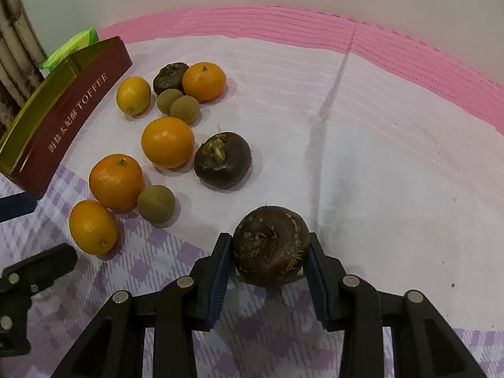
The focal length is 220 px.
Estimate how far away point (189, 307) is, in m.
0.068
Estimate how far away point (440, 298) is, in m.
0.100
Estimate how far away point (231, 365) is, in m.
0.091
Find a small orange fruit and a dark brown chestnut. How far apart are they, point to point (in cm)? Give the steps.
Small orange fruit: pixel (203, 79), depth ≈ 16.9 cm
Dark brown chestnut: pixel (271, 238), depth ≈ 10.1 cm
Gap in the image plane ≈ 12.5 cm
Depth gap = 16.9 − 10.1 = 6.8 cm
Total distance = √(gap in the image plane² + depth gap²) = √(12.5² + 6.8²) = 14.2 cm
